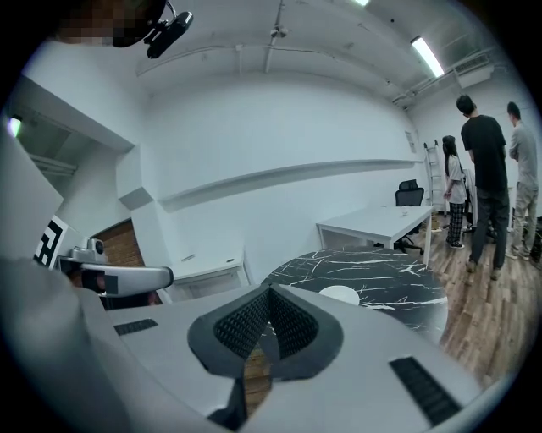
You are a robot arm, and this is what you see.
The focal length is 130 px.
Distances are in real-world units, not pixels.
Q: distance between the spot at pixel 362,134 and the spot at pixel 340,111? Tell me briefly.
Estimated: 0.52 meters.
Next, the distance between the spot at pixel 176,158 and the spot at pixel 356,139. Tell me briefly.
Approximately 2.50 meters.
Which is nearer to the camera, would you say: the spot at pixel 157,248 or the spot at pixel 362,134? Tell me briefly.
The spot at pixel 157,248 is closer to the camera.
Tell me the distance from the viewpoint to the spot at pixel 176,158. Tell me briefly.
About 1.15 meters from the camera.
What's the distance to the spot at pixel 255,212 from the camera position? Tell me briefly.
Depth: 1.45 meters.
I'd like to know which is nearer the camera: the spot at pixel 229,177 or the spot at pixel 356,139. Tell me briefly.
Looks like the spot at pixel 229,177.
